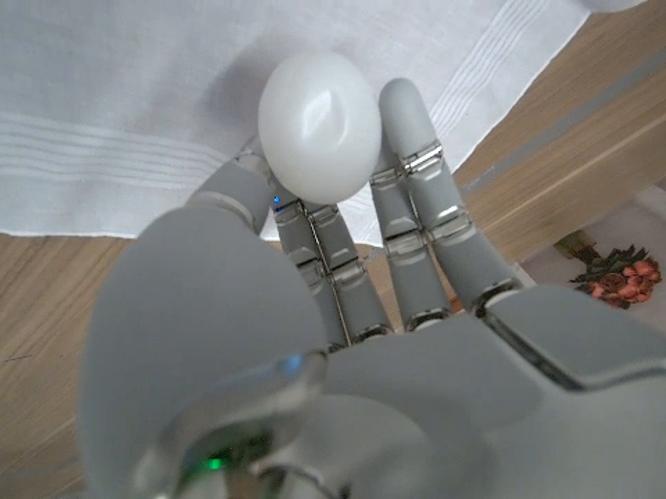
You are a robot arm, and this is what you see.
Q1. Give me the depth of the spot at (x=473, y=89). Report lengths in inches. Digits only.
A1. 8.7

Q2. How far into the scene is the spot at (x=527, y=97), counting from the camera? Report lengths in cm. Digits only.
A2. 24.5

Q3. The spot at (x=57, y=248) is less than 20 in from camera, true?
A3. yes

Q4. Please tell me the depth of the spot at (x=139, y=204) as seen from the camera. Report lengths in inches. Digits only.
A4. 7.5

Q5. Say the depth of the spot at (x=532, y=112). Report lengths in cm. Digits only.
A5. 26.0

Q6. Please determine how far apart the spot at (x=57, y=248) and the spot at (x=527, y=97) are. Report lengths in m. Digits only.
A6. 0.346

